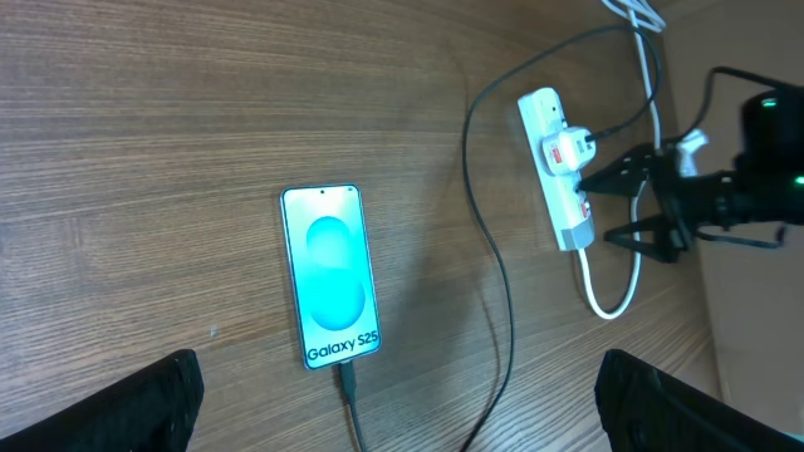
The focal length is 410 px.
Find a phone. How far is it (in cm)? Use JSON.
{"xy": [322, 209], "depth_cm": 33.5}
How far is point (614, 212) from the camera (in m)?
0.605
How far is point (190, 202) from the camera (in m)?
0.289
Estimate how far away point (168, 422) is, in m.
0.082
